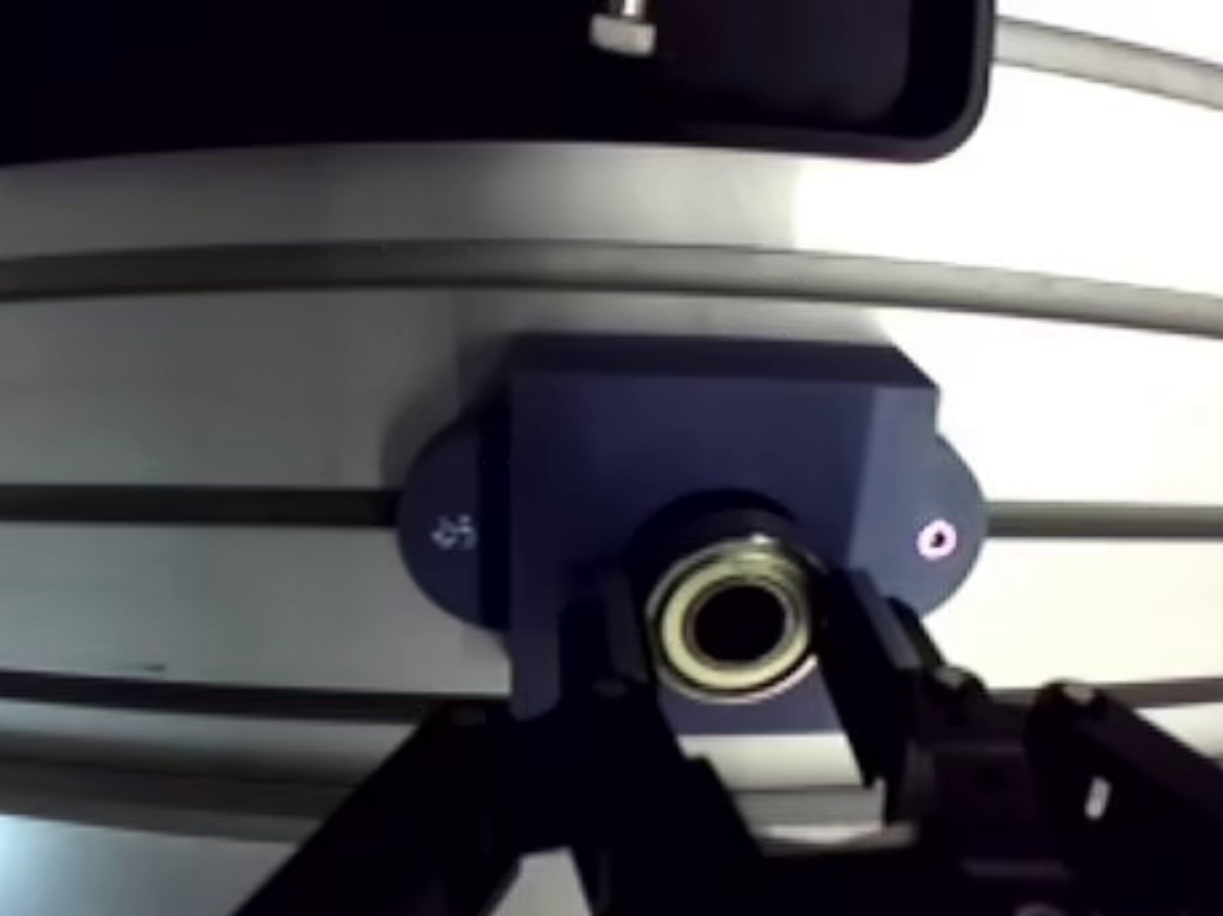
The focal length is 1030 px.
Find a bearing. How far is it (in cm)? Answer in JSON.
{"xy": [738, 612], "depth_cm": 17.5}
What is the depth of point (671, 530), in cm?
17.5
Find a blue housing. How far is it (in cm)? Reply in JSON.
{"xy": [604, 441], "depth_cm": 17.3}
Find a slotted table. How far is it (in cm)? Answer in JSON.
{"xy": [1218, 401], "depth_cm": 19.5}
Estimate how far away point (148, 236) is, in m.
0.179
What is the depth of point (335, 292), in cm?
18.5
